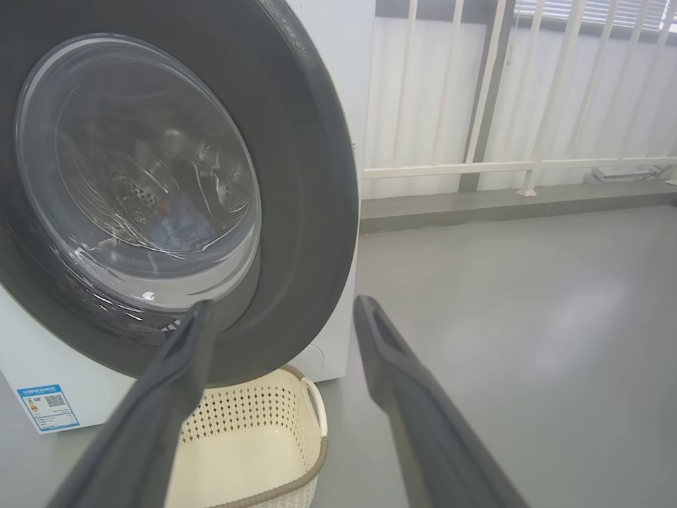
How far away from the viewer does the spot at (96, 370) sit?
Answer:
0.479 meters
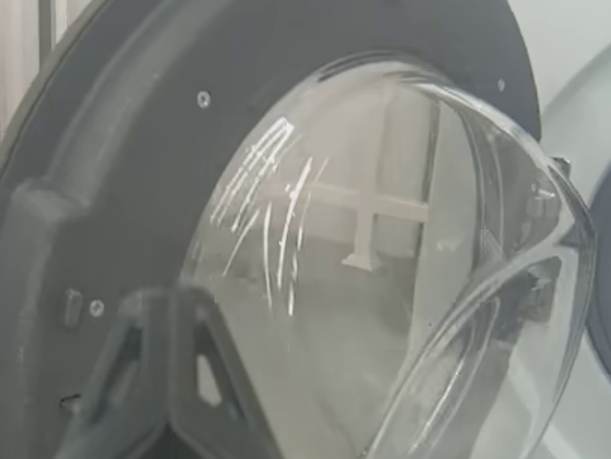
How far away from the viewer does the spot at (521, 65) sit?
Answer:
0.480 meters
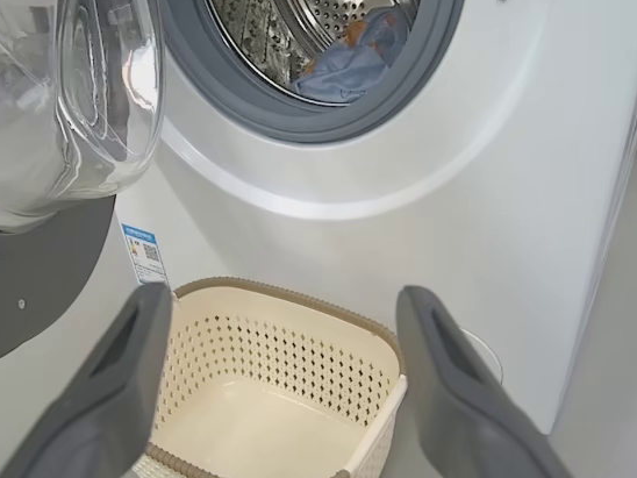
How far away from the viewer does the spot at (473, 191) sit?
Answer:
0.458 meters
